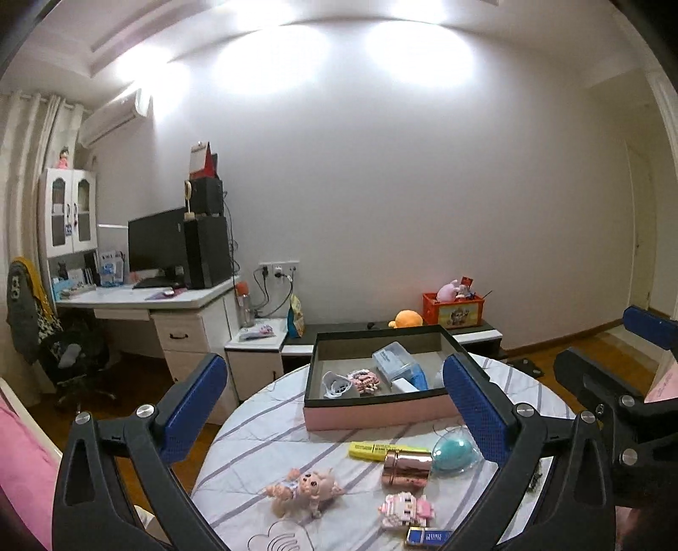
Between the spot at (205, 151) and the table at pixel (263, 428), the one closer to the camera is the table at pixel (263, 428).
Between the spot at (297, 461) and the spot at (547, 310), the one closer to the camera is the spot at (297, 461).
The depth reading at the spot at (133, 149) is 1.41 m.
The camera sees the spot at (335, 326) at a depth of 1.54 m.
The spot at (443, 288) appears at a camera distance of 1.39 m.
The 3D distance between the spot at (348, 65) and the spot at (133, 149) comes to 1.70 m.
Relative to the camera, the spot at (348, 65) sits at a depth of 1.26 m.
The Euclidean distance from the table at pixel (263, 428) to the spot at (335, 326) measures 1.21 m.
